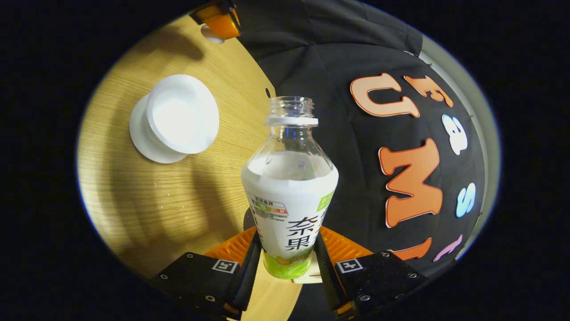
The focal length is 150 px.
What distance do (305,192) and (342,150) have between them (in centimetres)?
51.5

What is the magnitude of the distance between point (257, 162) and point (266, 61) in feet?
2.531

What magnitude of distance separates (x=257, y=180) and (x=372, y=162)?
20.70 inches

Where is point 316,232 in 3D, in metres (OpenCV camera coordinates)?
(0.022, 0.057, 0.093)

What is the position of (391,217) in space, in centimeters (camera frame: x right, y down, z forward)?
(40.1, 23.2, 39.9)

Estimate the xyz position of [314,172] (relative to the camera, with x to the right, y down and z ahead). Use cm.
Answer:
(1.4, 0.5, 7.0)

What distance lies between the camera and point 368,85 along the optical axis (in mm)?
446

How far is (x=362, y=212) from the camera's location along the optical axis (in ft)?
1.486

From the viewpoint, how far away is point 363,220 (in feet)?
1.466

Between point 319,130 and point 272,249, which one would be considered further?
point 319,130

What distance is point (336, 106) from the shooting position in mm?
514

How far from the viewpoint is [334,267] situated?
0.210ft

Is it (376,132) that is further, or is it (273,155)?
(376,132)

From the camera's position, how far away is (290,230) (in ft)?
0.255

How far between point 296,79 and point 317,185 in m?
0.656

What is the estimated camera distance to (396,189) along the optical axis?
40.8cm

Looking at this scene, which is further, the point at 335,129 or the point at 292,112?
the point at 335,129

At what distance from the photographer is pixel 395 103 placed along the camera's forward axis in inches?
16.39

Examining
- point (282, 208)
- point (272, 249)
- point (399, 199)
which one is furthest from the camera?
point (399, 199)

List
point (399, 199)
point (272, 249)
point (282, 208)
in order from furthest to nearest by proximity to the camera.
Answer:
point (399, 199), point (272, 249), point (282, 208)

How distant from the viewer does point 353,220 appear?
18.14 inches

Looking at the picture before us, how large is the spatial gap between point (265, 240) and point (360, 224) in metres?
0.503

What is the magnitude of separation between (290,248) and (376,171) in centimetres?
49.7
